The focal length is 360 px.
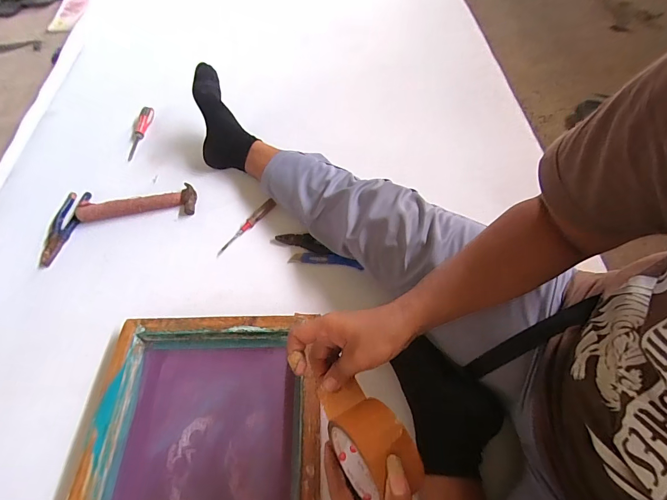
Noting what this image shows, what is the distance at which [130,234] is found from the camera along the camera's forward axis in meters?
0.769

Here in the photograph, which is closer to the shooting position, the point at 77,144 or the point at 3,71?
the point at 77,144

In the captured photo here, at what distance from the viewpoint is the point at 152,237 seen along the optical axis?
0.770 meters

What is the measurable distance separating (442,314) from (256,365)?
37.0cm

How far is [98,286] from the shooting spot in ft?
2.344

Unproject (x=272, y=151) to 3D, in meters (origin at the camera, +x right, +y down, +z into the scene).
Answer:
(-0.139, -0.223, 0.804)

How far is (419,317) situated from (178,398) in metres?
0.441

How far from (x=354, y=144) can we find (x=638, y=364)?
1.192 metres

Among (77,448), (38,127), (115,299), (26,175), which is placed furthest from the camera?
(38,127)

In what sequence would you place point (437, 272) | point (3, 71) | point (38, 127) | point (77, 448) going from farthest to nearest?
point (3, 71) > point (38, 127) > point (77, 448) > point (437, 272)

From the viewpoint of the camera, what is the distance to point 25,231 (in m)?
0.776

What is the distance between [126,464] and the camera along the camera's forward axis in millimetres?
547

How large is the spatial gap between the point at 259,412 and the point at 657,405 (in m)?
0.512

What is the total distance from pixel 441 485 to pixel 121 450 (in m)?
0.485

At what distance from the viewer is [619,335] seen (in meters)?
0.347

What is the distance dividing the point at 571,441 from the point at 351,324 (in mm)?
287

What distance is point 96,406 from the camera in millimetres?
581

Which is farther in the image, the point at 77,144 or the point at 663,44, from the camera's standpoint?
the point at 663,44

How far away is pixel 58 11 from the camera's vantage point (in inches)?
51.37

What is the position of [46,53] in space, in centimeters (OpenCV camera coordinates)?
(-95.7, -65.5, 118.3)

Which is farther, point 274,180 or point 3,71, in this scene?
point 3,71

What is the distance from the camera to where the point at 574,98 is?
0.989 metres

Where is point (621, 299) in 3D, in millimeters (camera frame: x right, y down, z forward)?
(301, 52, 371)
